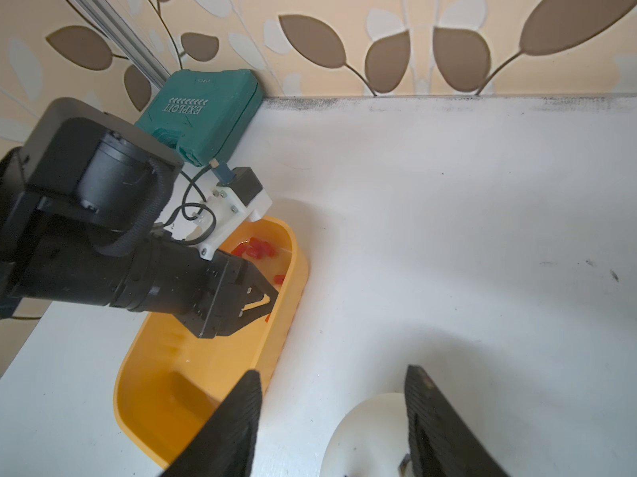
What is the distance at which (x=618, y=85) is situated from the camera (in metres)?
0.31

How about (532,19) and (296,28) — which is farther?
(296,28)

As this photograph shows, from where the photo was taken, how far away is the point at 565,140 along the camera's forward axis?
0.992ft

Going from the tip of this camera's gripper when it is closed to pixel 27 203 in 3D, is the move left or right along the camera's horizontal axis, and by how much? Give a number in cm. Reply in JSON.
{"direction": "left", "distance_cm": 16.1}

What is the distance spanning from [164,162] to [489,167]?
347 mm

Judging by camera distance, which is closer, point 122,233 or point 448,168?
point 122,233

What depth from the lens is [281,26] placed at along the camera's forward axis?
0.42 m

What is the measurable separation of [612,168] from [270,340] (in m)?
0.40

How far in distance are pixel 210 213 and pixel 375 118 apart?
29.5 centimetres

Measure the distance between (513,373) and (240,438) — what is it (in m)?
0.26

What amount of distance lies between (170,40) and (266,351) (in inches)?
23.40

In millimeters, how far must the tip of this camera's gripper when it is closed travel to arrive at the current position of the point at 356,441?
105

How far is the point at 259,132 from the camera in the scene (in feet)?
1.67

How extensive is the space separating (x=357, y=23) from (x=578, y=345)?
0.44 meters

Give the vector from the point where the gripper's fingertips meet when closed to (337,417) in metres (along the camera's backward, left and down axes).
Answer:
(-0.182, -0.016, 0.123)

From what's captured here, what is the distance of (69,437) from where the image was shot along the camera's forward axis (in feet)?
1.27

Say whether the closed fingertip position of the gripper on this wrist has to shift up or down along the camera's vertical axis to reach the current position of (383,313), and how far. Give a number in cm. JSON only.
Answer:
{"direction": "down", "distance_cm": 3.0}

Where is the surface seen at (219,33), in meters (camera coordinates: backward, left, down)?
(-0.478, 0.175, -0.342)

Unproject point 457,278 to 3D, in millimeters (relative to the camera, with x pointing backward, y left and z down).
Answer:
(-287, -153, 41)

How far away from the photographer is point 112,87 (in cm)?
58.0

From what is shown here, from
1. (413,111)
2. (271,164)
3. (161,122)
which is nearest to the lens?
(413,111)

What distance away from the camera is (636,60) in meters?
0.29

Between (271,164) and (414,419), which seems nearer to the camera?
(414,419)

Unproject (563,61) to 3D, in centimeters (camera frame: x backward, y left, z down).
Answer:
(-31.4, -30.5, -20.6)

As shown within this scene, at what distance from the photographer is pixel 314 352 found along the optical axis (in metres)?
0.31

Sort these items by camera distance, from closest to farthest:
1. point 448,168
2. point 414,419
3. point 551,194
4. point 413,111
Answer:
1. point 414,419
2. point 551,194
3. point 448,168
4. point 413,111

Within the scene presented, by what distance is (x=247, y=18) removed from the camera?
431 millimetres
